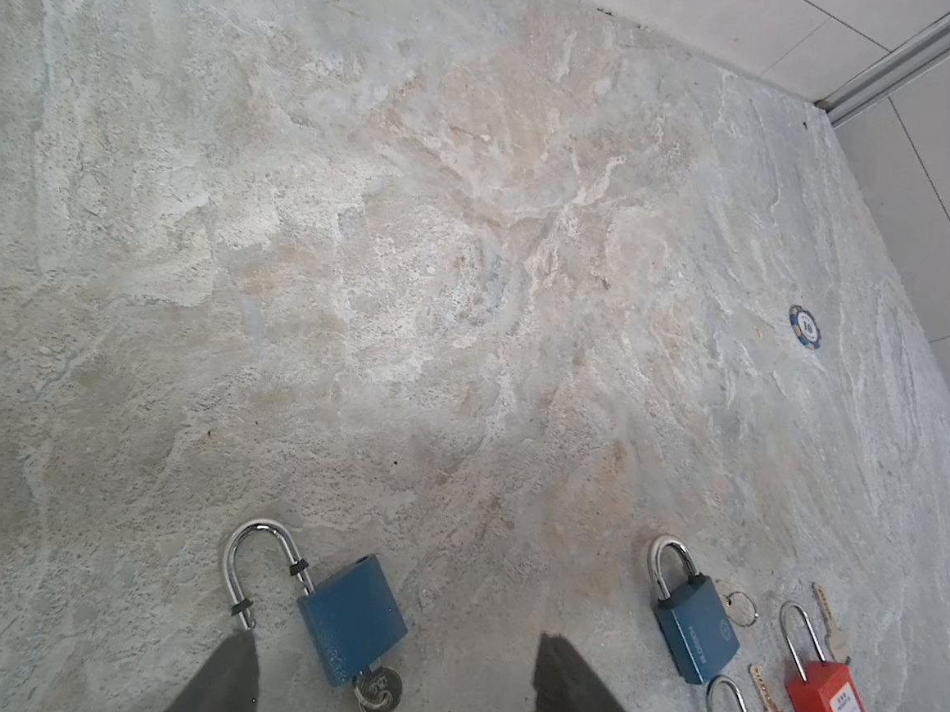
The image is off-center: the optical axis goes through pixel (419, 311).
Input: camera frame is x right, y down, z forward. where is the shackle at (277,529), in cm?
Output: -4.9, 7.2, 23.1
